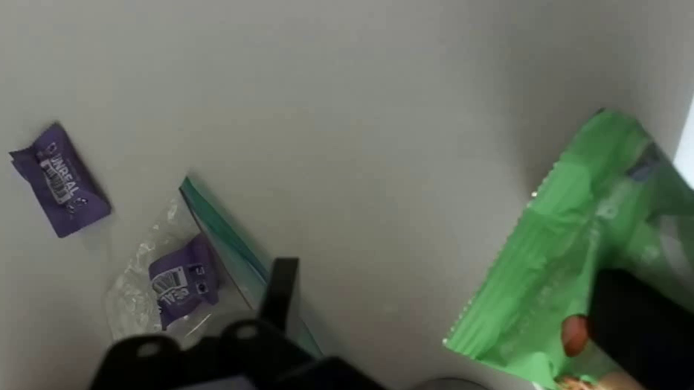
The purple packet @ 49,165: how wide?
Looks like 4.0 cm.

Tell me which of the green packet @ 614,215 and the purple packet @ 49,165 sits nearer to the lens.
The green packet, it seems.

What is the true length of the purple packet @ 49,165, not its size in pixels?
It comes to about 7.0 cm.

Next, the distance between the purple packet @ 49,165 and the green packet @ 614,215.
Straight line: 36.9 cm.

